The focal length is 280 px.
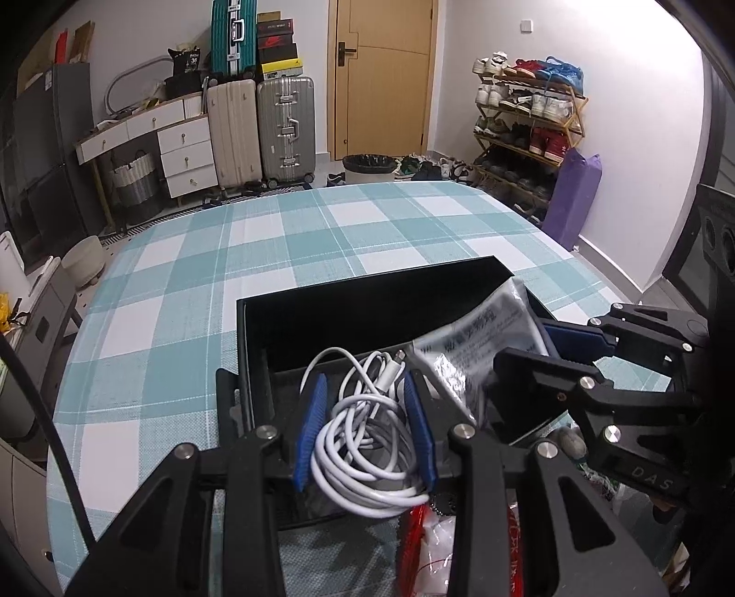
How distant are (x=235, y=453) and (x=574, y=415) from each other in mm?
126

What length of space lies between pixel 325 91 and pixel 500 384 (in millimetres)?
2356

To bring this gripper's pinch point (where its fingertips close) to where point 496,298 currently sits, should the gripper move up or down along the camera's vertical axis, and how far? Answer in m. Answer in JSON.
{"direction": "up", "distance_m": 0.038}

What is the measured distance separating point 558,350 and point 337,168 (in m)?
2.16

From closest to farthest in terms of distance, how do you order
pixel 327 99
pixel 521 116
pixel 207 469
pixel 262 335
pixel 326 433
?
1. pixel 207 469
2. pixel 326 433
3. pixel 262 335
4. pixel 521 116
5. pixel 327 99

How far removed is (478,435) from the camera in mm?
74

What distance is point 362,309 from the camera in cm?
17.8

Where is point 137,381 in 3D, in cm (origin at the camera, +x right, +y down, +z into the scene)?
(-19.4, 6.5, 17.4)

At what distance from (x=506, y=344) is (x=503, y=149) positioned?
183.7 centimetres

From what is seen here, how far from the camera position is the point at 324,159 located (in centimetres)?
210.7

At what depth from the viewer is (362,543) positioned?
4.51 inches

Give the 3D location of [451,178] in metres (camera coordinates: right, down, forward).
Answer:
(0.599, -0.897, 1.792)

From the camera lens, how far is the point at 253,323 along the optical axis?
0.504 feet

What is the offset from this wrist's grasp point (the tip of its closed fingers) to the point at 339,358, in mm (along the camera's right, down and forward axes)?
(-19, 3, 64)

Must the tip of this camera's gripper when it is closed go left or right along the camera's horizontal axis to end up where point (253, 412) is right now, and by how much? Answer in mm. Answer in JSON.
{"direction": "left", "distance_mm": 47}

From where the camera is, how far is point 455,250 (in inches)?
13.18

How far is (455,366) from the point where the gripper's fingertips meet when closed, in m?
0.05

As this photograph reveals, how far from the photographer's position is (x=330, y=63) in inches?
61.08

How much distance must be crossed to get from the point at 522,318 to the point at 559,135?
1474 millimetres

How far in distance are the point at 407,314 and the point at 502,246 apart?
9.60 inches

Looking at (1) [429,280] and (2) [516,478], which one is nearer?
(2) [516,478]

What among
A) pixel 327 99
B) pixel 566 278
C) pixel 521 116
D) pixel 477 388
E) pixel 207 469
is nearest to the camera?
pixel 207 469

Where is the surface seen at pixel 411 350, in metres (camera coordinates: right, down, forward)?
(0.026, 0.027, 0.163)

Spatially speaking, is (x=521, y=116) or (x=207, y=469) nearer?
(x=207, y=469)

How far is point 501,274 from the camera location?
184mm

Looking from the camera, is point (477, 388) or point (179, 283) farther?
point (179, 283)

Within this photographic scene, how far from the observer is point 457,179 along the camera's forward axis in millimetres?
1787
